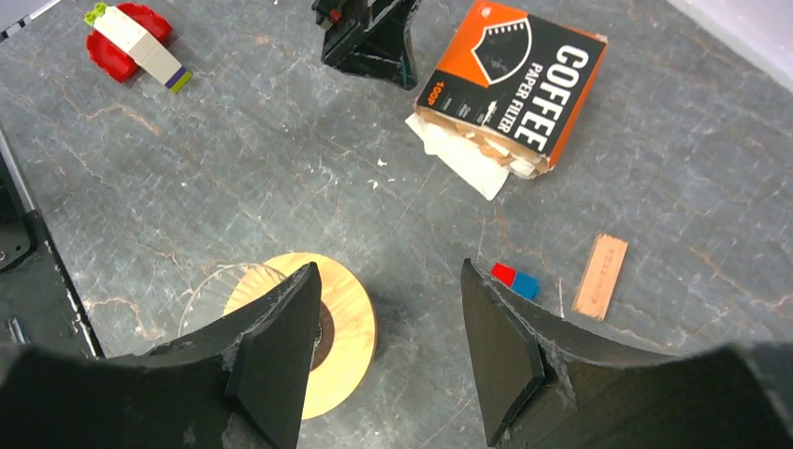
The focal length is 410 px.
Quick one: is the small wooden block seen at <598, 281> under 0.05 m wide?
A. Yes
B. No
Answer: A
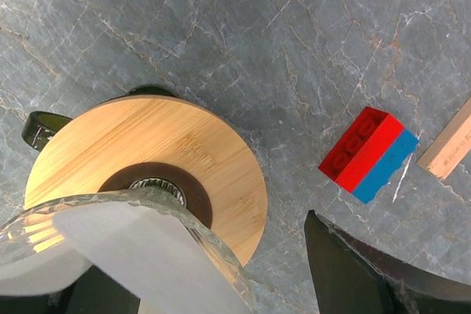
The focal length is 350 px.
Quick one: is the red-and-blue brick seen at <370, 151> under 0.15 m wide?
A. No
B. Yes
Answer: B
